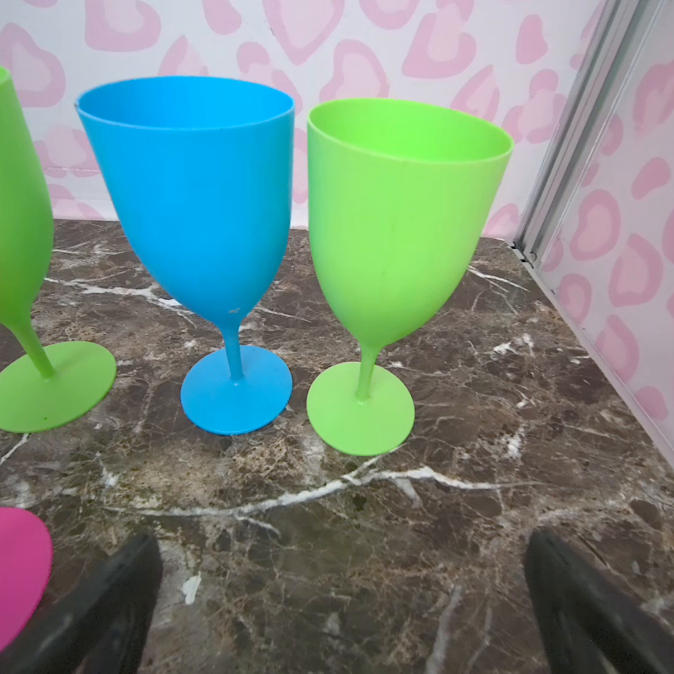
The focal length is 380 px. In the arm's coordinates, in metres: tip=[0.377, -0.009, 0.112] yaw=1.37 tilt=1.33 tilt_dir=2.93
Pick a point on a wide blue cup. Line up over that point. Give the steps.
Wide blue cup: pixel (189, 139)
Where the gripper would land: (323, 660)
Error right in the picture: about -0.054 m
Error up in the picture: about 0.098 m
Picture right, in the arm's axes = (cos(yaw), sin(yaw)) = (cos(1.37), sin(1.37)) = (0.199, 0.980)
Picture up, in the arm's axes = (-sin(yaw), cos(yaw)) = (-0.980, 0.199)
Move = error right * picture right + error up * picture up = -0.054 * (0.199, 0.980) + 0.098 * (-0.980, 0.199) = (-0.107, -0.033) m
Goal = tip + move = (0.377, -0.009) + (-0.107, -0.033) = (0.270, -0.042) m
Distance to move = sqrt((-0.107)^2 + (-0.033)^2) = 0.112 m
Lined up already (within 0.02 m)? 0.112 >= 0.02, so no
